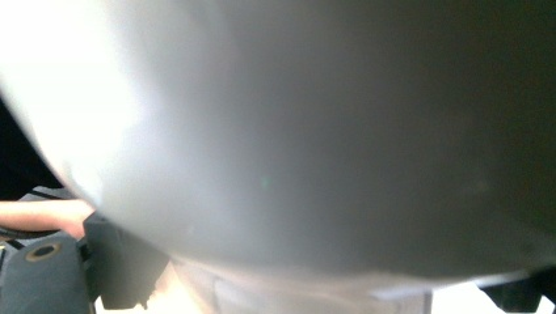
sensor-to-spot at pixel column 54, row 221 distance ... 16.1 inches
sensor-to-spot at pixel column 51, row 213 distance ... 16.2 inches
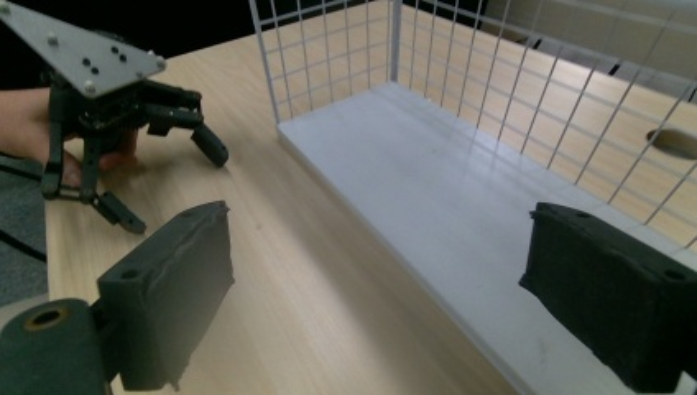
sensor-to-spot at pixel column 68, row 117 distance ... 10.5 inches
sensor-to-spot at pixel column 101, row 106 distance ... 10.4 inches
